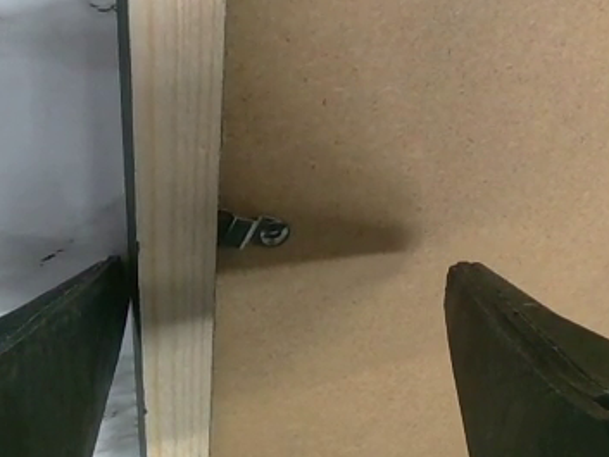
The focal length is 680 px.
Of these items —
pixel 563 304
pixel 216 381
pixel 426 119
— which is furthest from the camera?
pixel 563 304

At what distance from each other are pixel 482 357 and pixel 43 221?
0.296 feet

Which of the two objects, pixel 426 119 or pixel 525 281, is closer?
pixel 426 119

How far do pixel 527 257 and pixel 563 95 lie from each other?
0.050m

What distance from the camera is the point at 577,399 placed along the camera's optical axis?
7.8cm

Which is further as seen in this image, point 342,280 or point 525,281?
point 525,281

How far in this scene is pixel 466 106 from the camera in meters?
0.153

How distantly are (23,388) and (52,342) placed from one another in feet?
0.038

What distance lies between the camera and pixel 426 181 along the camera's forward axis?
162 mm

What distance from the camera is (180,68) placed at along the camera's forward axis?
0.378 feet

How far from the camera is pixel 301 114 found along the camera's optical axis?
140 mm

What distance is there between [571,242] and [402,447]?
8.7 cm

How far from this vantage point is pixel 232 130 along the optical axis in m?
0.137

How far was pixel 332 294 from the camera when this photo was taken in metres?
0.173

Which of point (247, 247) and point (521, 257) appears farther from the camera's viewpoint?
point (521, 257)

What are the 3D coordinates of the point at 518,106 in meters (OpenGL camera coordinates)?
(0.051, 0.029, -0.158)

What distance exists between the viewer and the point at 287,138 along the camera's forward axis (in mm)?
143

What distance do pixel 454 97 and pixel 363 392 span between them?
0.307 feet

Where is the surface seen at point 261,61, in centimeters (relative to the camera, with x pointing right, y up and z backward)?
(-0.8, 3.3, -13.0)

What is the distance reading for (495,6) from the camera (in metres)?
0.141

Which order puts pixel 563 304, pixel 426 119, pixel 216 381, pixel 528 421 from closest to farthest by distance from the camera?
pixel 528 421
pixel 426 119
pixel 216 381
pixel 563 304

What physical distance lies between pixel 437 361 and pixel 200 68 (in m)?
0.124

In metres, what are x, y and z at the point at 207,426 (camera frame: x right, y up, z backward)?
(-0.024, -0.049, -0.171)
